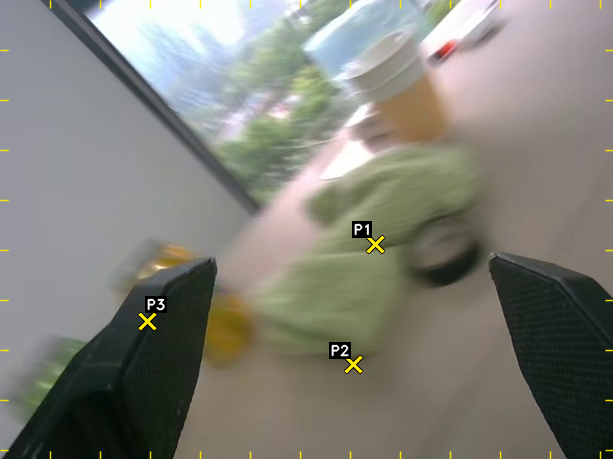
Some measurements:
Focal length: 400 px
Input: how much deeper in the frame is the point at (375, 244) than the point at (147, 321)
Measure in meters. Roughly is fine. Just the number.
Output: 0.20
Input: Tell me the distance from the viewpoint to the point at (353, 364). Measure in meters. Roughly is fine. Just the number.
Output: 0.24
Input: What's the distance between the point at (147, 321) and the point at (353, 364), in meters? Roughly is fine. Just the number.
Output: 0.20
